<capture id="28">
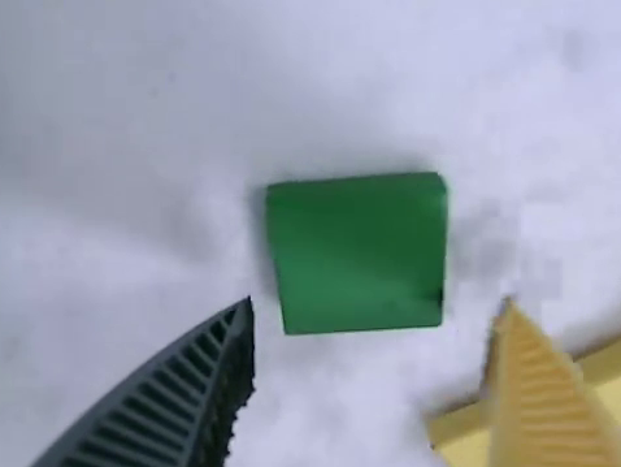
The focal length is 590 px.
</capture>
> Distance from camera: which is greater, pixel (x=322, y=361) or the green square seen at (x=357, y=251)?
pixel (x=322, y=361)
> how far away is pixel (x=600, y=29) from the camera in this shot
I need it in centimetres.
10.8
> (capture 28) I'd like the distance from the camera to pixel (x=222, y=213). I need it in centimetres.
12.8
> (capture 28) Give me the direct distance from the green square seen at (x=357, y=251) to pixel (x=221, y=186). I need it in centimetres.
3.2
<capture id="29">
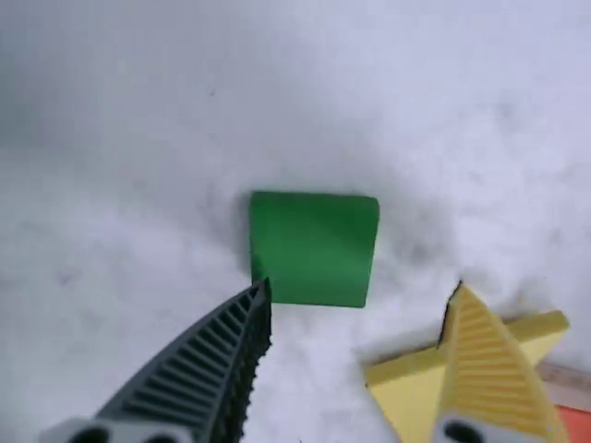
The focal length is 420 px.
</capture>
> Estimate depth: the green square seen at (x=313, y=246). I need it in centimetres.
11.9
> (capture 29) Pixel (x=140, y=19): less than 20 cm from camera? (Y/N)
Y.
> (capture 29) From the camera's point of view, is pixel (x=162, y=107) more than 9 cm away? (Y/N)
Y.
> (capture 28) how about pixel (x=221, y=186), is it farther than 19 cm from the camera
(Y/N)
N.
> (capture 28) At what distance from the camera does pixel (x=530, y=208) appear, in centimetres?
12.7
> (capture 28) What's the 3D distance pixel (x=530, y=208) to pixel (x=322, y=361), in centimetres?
6.2
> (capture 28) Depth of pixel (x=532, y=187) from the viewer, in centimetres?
12.5
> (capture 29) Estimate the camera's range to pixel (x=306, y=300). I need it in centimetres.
12.6
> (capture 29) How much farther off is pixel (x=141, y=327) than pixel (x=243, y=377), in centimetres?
5.3
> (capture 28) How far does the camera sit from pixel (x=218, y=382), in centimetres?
10.4
